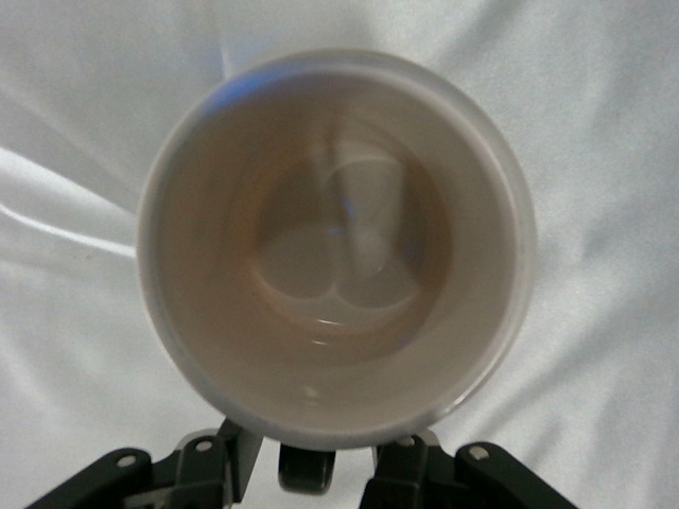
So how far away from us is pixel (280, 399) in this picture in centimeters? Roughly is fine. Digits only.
11
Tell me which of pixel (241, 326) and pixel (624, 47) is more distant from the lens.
pixel (624, 47)
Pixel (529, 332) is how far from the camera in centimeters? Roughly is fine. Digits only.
18
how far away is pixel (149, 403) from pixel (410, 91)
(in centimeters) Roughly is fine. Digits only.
17
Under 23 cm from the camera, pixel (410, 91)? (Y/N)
Y.
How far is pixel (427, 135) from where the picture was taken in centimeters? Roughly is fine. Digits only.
14
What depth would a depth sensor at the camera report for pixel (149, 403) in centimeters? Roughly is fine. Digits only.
19
